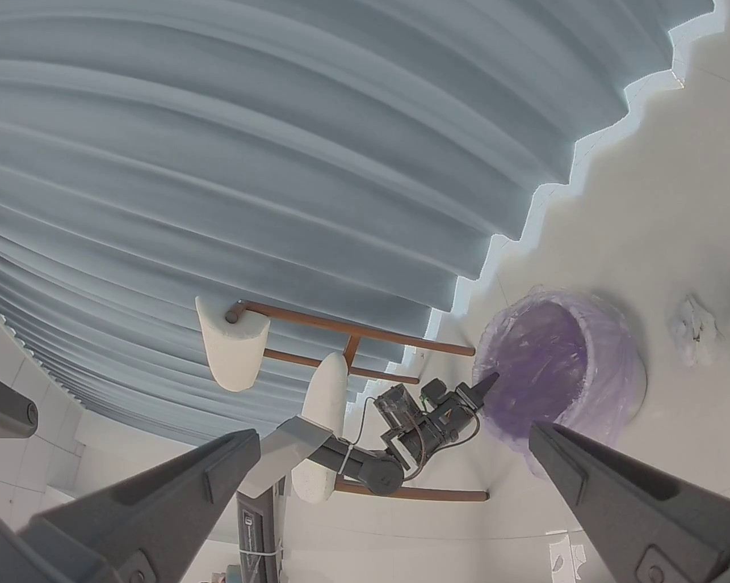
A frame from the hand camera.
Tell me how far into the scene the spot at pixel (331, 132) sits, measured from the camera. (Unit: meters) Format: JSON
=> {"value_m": 0.606}
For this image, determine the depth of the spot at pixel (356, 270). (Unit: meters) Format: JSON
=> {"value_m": 0.940}
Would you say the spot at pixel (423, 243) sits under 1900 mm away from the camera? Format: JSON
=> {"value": true}
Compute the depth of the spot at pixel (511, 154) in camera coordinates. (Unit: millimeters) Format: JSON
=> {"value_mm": 642}
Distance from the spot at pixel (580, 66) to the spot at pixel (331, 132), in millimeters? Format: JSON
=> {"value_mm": 569}
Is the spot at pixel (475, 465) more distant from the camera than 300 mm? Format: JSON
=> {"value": true}
